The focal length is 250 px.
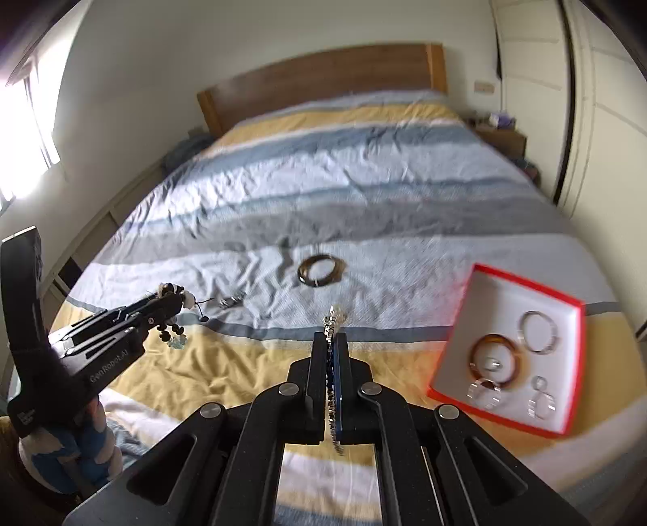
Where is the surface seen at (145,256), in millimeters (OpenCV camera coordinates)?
(-577, -60, 629)

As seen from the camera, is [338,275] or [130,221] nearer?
[338,275]

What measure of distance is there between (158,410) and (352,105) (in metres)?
1.57

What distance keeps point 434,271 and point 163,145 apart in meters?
2.35

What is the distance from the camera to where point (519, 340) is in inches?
10.42

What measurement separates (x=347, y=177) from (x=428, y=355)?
1.803 ft

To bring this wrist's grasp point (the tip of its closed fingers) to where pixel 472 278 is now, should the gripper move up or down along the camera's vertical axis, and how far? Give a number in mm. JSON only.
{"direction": "up", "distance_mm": 32}

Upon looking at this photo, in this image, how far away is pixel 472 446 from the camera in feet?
0.17

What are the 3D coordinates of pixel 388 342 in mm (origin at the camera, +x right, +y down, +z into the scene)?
(79, 89, 318)

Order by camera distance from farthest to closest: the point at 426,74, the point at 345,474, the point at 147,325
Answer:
the point at 426,74
the point at 345,474
the point at 147,325

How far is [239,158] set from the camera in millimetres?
1085

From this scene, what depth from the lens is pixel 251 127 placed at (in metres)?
1.30

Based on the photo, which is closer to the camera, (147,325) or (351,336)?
(147,325)

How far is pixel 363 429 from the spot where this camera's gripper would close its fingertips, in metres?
0.07

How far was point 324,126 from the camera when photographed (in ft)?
3.82

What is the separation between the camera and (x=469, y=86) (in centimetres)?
121.2

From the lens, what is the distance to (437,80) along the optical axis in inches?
46.67

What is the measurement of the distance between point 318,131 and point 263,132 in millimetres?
383

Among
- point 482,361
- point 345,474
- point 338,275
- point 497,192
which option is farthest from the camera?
point 497,192

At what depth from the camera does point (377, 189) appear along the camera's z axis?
1.939 ft

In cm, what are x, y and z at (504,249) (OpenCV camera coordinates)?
(31.7, -4.6, 37.1)

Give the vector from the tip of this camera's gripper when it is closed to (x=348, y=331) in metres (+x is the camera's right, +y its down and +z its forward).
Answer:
(0.026, 0.041, 0.212)

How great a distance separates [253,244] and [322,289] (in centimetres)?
22.1

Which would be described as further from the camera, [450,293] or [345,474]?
[450,293]

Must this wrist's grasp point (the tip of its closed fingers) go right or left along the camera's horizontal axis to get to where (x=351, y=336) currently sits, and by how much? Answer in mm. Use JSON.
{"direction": "right", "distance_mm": 29}

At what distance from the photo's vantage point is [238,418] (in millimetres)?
68

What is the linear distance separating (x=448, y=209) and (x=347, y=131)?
31.08 inches
